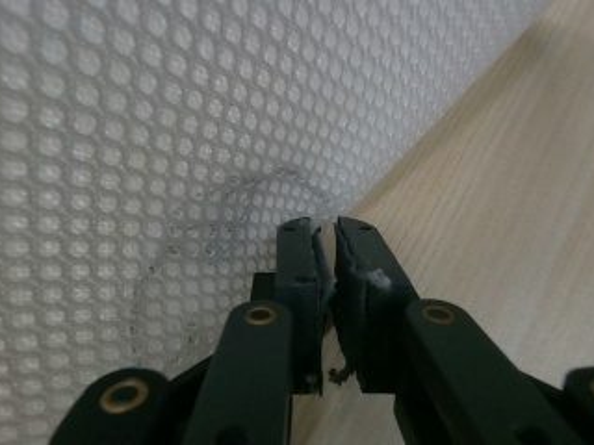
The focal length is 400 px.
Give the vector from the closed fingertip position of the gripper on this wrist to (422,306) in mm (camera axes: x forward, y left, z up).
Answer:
(-36, -15, -14)

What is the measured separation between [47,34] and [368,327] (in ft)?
0.254

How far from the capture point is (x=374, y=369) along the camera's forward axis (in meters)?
0.083

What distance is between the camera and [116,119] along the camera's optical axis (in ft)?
0.250

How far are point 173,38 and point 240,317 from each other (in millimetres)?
54

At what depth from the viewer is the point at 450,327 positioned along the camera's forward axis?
70 millimetres

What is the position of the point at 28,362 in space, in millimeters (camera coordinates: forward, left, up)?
(84, 57, -30)

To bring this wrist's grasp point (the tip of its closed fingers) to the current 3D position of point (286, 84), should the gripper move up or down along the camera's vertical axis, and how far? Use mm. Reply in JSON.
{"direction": "up", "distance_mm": 34}

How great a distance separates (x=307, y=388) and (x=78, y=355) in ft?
0.168

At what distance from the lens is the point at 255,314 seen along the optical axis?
77 mm

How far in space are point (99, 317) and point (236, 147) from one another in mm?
49

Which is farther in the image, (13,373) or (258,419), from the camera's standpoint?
(13,373)

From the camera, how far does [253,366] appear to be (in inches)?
2.47

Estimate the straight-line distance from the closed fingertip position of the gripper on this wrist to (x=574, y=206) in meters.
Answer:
0.107

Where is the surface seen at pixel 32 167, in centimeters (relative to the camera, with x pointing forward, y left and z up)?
(7.1, 4.7, 1.0)

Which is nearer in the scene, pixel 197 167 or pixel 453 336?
pixel 453 336

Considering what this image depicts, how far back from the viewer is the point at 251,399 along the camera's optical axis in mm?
57

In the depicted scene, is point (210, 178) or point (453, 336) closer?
point (453, 336)

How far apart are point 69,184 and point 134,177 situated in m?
0.012

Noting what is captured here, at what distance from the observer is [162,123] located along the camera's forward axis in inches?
3.21

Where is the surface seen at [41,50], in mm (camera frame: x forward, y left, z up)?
(65, 42, 28)

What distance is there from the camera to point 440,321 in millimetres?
71

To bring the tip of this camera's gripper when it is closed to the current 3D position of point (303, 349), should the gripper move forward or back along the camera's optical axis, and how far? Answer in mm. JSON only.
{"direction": "back", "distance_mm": 28}

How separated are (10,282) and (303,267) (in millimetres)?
58

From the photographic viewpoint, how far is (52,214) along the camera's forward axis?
76 mm
